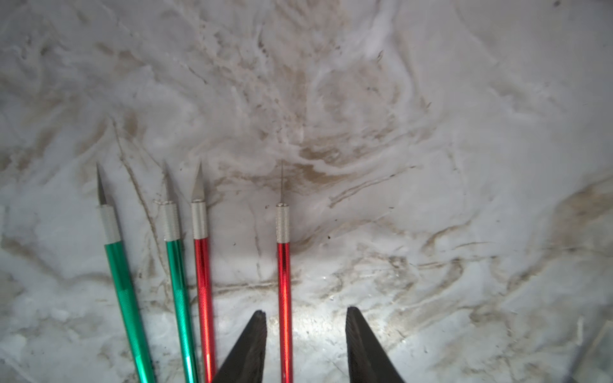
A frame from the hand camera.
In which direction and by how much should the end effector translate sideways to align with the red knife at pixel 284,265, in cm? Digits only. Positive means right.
-1.1
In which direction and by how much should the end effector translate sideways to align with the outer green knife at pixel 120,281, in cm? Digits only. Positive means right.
-10.8
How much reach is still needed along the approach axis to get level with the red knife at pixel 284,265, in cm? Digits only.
3.6
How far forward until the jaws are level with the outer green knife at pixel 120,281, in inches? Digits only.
1.2
